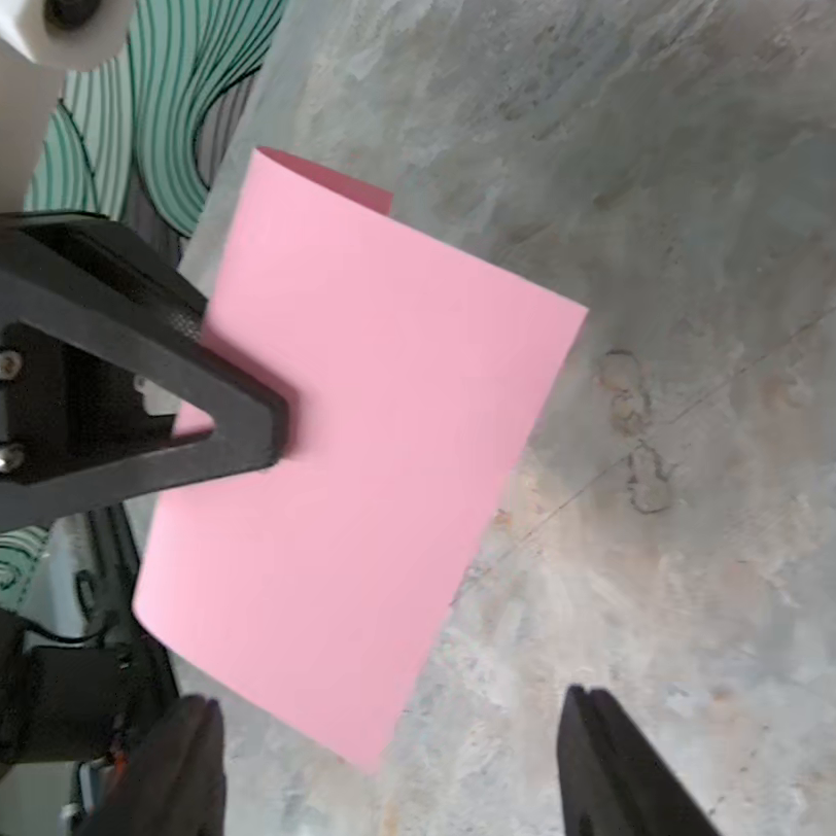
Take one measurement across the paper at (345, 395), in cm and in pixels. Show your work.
True size ~ 11.7 cm
Edge pixels: (214, 678), (421, 232)
Size in the image = sqrt((421 - 214)**2 + (678 - 232)**2) = 492 px
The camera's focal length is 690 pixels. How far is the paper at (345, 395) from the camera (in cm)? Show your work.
Depth = focal length * true size / size in the image = 690 * 11.7 / 492 = 16.4 cm
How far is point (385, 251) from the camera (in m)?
0.15
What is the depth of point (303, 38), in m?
0.55
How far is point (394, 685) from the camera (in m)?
0.16
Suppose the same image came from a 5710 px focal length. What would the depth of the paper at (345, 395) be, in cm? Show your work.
Depth = focal length * true size / size in the image = 5710 * 11.7 / 492 = 135.8 cm
